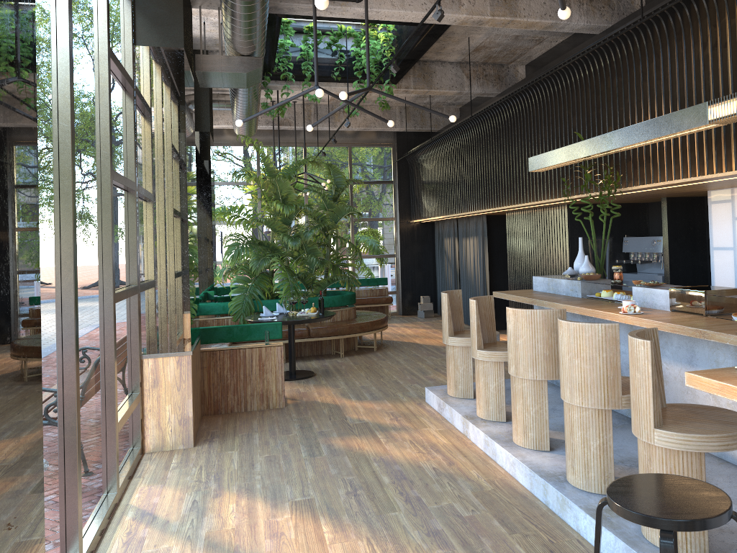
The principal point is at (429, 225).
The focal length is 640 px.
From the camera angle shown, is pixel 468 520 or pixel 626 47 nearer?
pixel 468 520

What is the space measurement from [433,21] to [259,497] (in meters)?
4.95

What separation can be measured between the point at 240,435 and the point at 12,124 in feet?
15.4

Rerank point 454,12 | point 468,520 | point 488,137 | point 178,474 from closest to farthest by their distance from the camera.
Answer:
point 468,520, point 178,474, point 454,12, point 488,137

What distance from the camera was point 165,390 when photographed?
5.15m

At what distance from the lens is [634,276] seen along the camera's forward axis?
808 centimetres

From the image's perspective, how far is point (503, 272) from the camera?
37.0 feet

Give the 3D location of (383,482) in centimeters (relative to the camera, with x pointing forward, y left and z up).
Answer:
(429, 30, -173)

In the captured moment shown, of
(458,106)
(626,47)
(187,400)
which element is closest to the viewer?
(187,400)

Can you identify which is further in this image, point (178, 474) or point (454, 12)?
point (454, 12)

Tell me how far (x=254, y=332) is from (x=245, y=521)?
276 cm

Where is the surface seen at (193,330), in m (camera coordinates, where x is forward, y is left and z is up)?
(5.54, 2.04, -0.91)

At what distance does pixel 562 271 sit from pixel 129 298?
5.38 metres

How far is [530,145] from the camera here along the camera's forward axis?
8142 millimetres

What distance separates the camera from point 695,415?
3127 mm

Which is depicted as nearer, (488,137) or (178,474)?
(178,474)

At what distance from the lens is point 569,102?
23.6 ft

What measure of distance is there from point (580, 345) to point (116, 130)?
142 inches

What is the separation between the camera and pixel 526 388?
444 cm

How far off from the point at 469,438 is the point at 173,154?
11.0 feet

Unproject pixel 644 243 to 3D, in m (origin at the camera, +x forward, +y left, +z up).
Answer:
(7.91, -2.66, -0.23)

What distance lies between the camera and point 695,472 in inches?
113

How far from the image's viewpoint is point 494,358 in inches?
200
